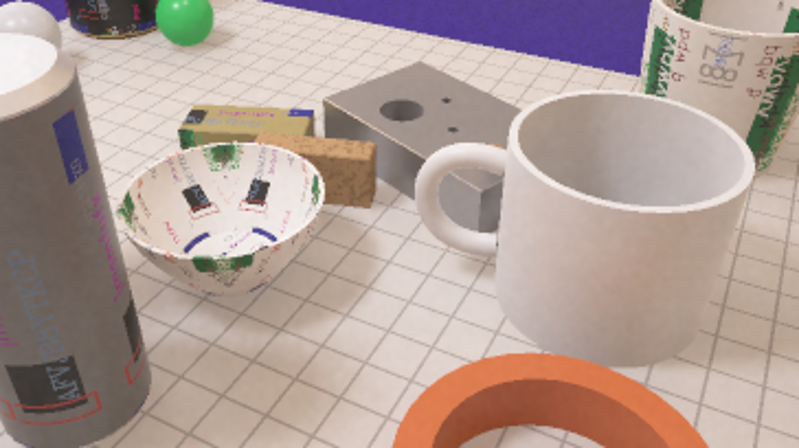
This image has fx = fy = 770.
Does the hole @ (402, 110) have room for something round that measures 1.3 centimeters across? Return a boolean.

True

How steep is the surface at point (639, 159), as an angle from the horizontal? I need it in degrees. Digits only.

89

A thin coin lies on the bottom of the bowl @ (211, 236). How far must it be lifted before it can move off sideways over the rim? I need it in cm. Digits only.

3.5

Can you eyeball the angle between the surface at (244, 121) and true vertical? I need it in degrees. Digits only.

89

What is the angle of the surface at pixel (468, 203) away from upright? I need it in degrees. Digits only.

0

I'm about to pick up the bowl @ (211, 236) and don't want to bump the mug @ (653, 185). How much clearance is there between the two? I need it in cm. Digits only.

3.8

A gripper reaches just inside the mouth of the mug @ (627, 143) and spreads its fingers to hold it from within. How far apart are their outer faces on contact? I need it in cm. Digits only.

8.1

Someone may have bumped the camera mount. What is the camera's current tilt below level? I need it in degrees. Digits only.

37

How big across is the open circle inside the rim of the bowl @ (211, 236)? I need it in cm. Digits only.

8.2

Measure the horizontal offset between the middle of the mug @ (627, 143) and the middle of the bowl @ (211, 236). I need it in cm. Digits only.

15.9

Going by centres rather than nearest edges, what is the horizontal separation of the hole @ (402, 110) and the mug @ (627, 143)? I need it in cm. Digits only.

13.7

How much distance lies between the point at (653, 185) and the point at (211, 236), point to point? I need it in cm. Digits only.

19.9

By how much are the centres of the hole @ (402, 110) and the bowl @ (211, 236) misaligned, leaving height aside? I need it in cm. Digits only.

12.2

